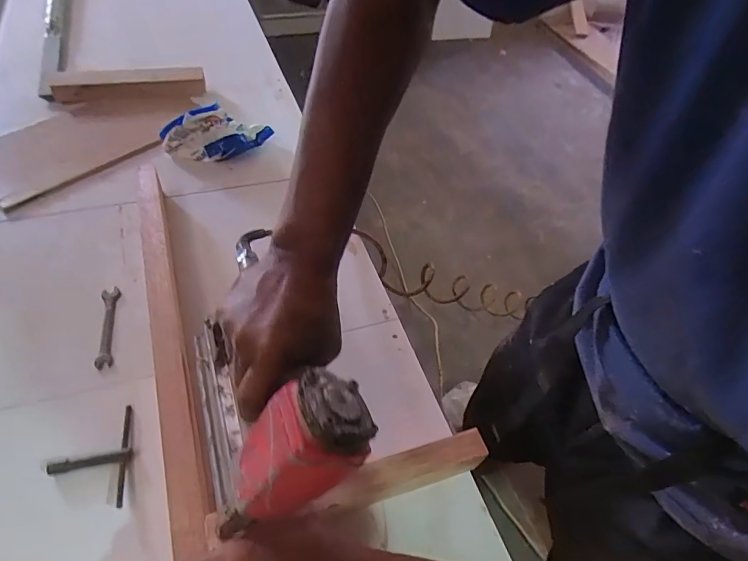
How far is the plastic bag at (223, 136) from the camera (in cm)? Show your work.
Edges: (175, 158), (265, 125)
Real span parallel to the image plane: about 15.4 cm
Span in the image = sqrt((265 - 175)^2 + (158 - 125)^2) = 96 px
Focal length: about 450 px
Distance from the camera = focal length * real span / span in the image = 450 * 15.4 / 96 = 72.2 cm
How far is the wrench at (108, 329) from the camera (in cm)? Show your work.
Edges: (112, 289), (103, 369)
Real span parallel to the image plane: about 9.6 cm
Span in the image = sqrt((112 - 103)^2 + (369 - 289)^2) = 81 px
Distance from the camera = focal length * real span / span in the image = 450 * 9.6 / 81 = 53.3 cm
